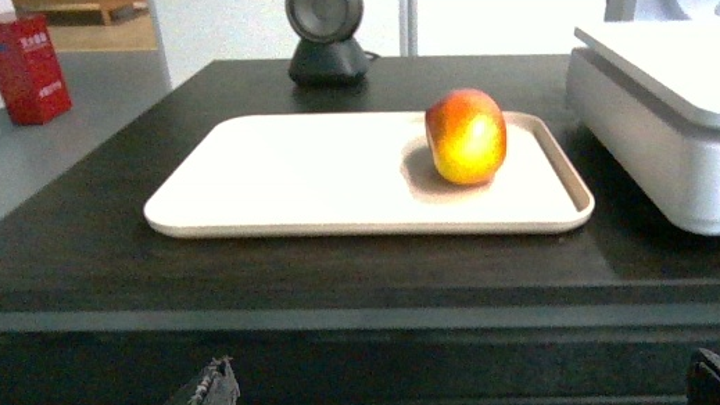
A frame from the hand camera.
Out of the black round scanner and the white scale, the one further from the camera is the black round scanner.
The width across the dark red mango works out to 2.3 inches.
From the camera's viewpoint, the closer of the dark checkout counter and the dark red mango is the dark checkout counter.
